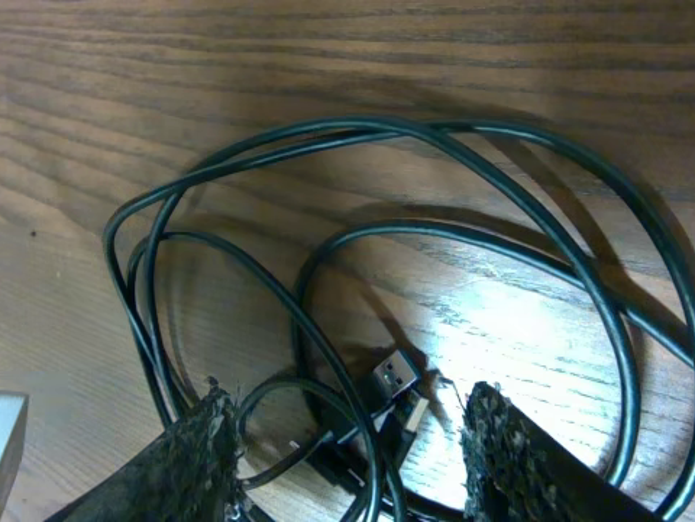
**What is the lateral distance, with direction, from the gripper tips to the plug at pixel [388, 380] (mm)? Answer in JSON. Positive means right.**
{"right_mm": 16}

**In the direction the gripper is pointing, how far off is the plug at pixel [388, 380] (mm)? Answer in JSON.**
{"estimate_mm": 61}

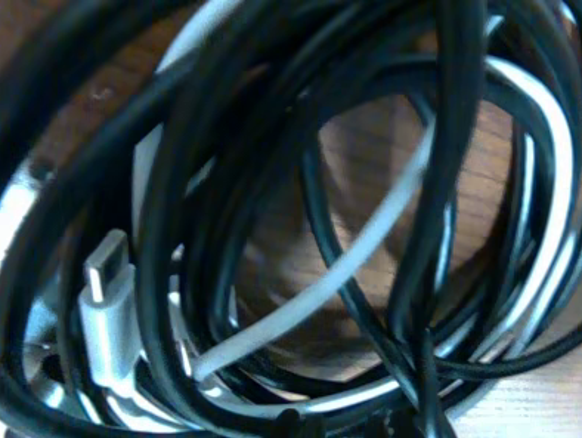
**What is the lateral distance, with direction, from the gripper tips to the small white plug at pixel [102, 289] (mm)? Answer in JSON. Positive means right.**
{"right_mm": -37}

